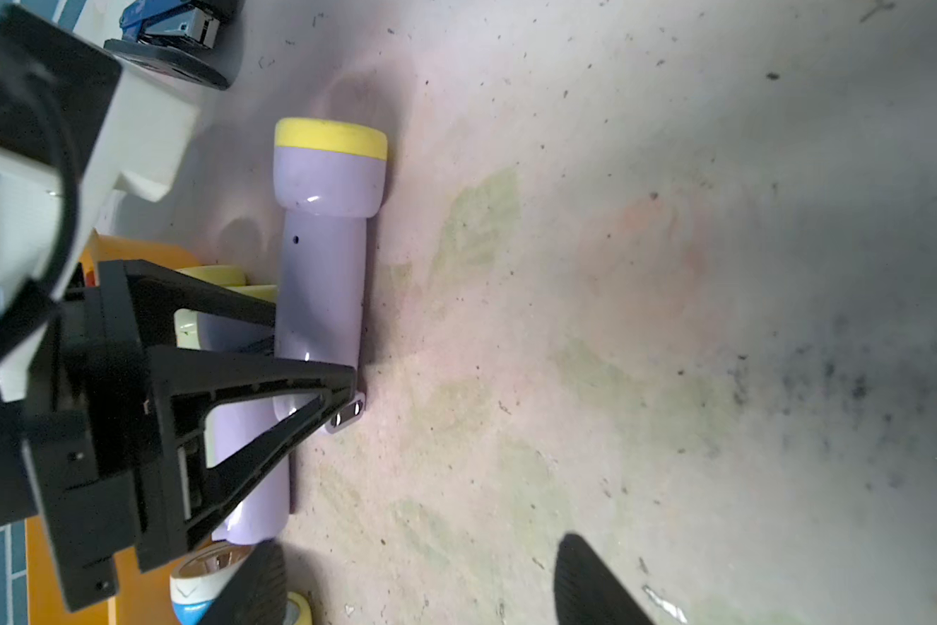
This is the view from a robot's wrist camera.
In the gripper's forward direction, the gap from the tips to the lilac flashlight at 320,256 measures 11.9 centimeters.
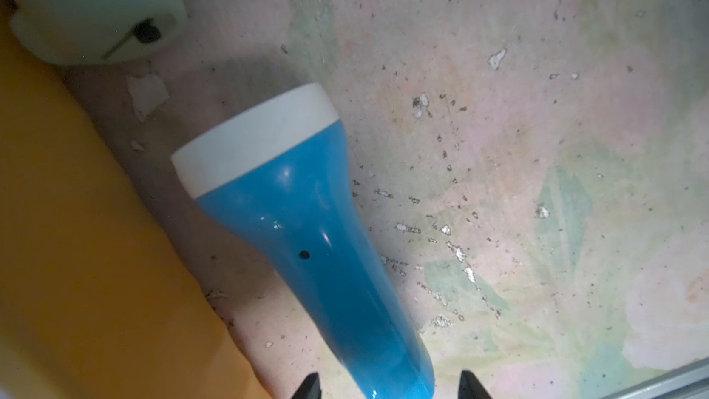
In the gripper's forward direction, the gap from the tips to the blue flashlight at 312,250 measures 0.6 centimeters.
